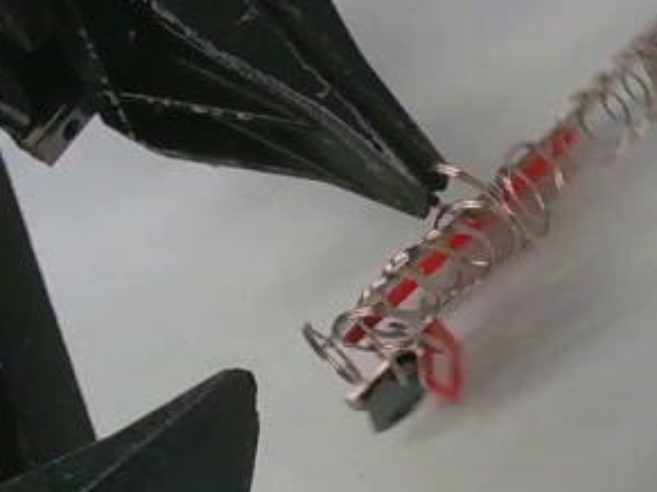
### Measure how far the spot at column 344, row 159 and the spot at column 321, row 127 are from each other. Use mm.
The spot at column 344, row 159 and the spot at column 321, row 127 are 12 millimeters apart.

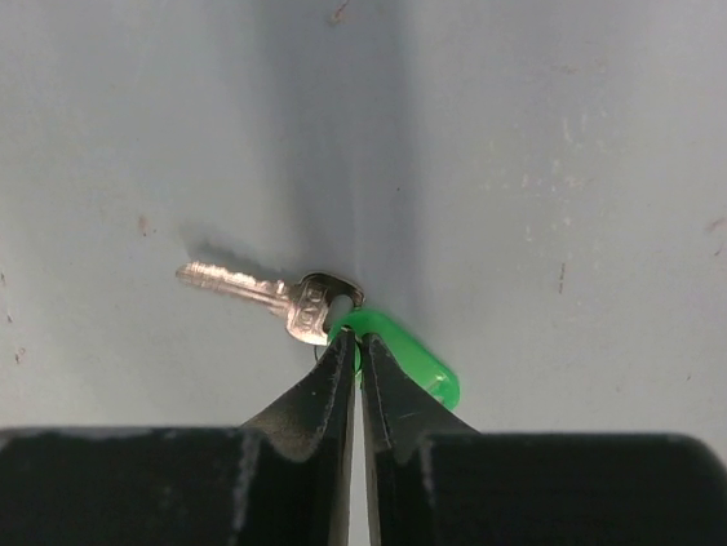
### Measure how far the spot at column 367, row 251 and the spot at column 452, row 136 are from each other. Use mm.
The spot at column 367, row 251 and the spot at column 452, row 136 are 39 millimeters apart.

